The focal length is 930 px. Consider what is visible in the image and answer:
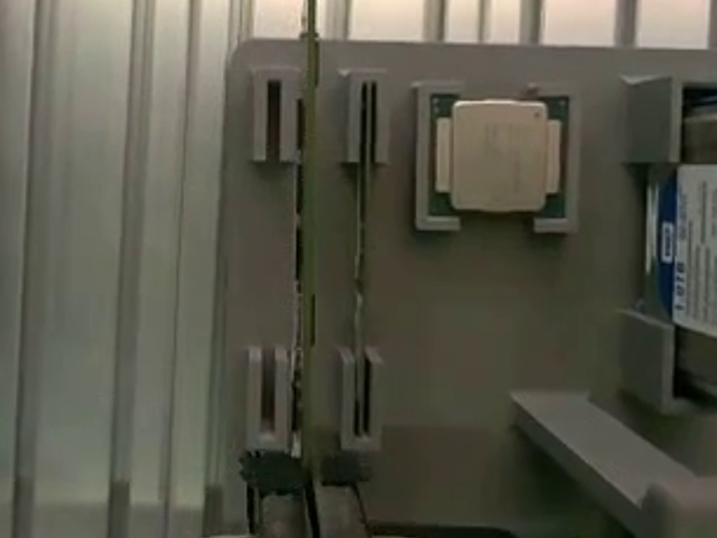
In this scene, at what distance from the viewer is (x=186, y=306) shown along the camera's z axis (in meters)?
0.378

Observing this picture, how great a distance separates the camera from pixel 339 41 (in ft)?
1.212

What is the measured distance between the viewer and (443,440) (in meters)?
0.388

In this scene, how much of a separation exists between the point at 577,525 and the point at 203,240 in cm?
19.3

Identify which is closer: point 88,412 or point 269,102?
point 269,102

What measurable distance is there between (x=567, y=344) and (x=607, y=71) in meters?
0.113

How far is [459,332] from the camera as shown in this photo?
0.385m

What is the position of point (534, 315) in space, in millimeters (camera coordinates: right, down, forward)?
(71, 19, 389)

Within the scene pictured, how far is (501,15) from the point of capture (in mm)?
383

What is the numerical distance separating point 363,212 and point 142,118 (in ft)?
0.322

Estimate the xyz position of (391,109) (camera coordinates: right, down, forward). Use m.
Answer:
(0.013, -0.064, 0.371)

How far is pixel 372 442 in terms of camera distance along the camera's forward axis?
0.362 m

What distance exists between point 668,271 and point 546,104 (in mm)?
79

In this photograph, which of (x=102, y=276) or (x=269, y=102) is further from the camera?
(x=102, y=276)

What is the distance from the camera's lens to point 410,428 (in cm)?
38.6

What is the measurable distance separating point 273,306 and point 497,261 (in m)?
0.092

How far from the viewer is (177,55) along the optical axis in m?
0.368

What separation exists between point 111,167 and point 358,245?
0.345 ft

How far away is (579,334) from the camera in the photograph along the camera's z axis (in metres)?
0.393

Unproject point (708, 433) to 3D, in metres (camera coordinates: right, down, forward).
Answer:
(0.144, 0.067, 0.406)

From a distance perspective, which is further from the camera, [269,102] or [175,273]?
[175,273]
